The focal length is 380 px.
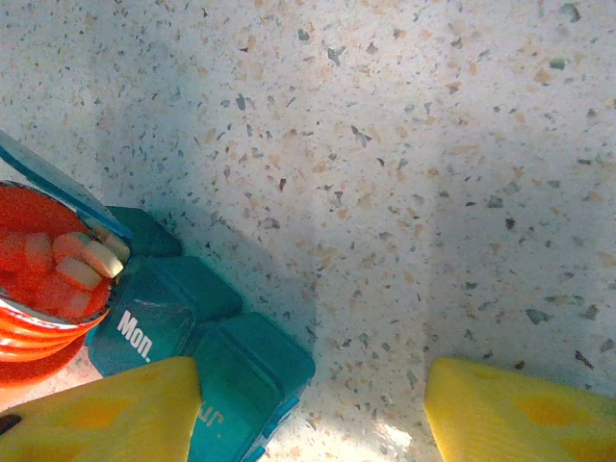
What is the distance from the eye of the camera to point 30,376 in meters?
0.090

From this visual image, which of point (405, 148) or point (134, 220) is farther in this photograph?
point (134, 220)

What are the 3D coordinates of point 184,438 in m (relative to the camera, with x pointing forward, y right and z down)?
(0.083, -0.028, 0.045)

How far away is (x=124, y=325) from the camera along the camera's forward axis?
10.4 cm

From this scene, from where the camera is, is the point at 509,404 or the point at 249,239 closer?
the point at 509,404

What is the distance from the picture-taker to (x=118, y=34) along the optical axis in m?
0.138

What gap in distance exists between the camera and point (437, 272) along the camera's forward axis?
91 millimetres

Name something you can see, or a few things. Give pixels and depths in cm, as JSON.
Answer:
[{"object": "pill box", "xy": [242, 361], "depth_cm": 9.2}, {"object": "table", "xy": [385, 144], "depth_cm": 9.6}]

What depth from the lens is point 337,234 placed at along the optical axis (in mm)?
102

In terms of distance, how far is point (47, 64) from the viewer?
6.16 inches

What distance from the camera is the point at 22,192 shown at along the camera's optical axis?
8.9cm

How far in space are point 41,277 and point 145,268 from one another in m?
0.024

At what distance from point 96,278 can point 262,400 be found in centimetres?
5.1

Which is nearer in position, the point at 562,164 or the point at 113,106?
the point at 562,164

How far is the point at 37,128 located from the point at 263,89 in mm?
114

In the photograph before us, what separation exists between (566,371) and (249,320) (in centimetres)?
7.6

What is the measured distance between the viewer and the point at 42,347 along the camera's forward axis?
8.9 cm

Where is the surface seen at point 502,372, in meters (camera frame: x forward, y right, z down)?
(0.078, 0.041, 0.029)
